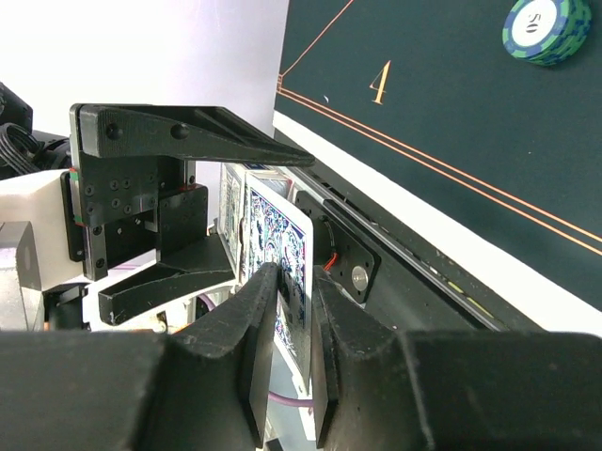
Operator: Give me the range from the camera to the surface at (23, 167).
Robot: The distance from the camera to the surface at (23, 167) is 219 mm.
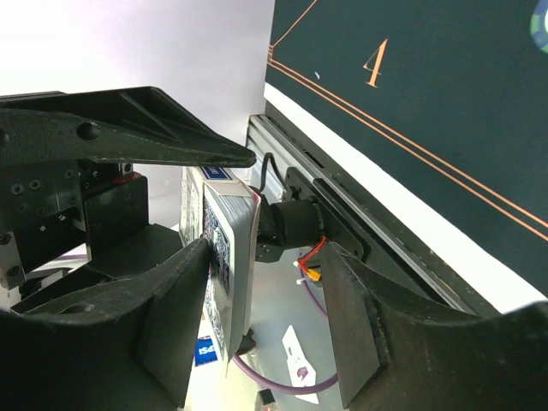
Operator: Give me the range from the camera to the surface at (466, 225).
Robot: The distance from the camera to the surface at (466, 225) is 259 mm.
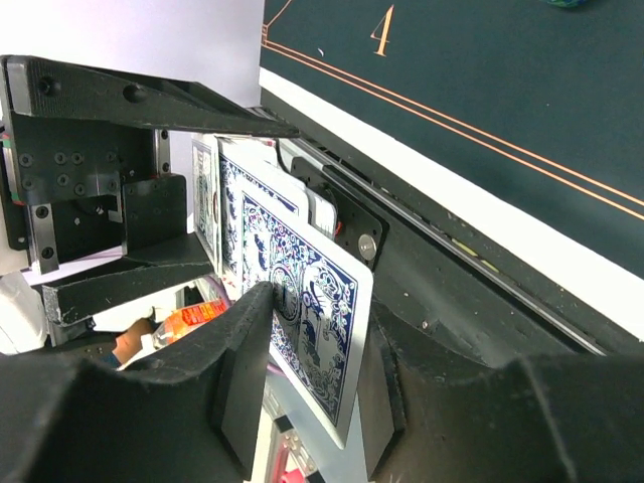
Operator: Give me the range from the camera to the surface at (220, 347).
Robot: The distance from the camera to the surface at (220, 347) is 83 mm.
